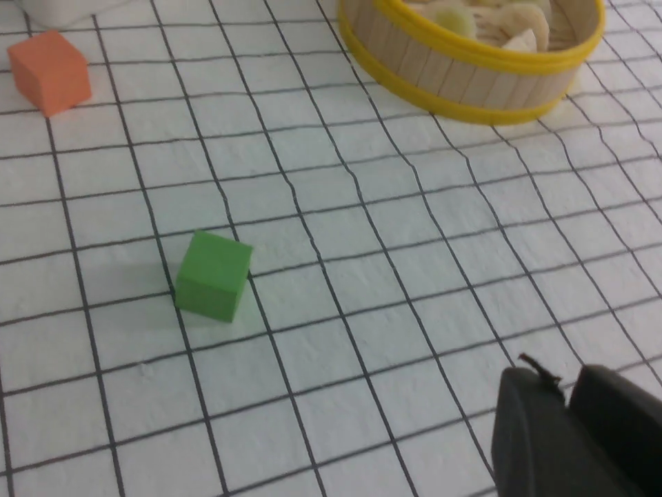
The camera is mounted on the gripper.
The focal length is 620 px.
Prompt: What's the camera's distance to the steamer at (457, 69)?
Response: Close to 49.0 cm.

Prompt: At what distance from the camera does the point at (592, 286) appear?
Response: Looks like 45.9 cm.

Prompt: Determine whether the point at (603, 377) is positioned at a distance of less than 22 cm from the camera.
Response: Yes

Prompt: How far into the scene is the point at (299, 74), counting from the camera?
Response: I'd estimate 51.5 cm.

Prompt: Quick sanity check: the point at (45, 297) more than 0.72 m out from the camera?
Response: No

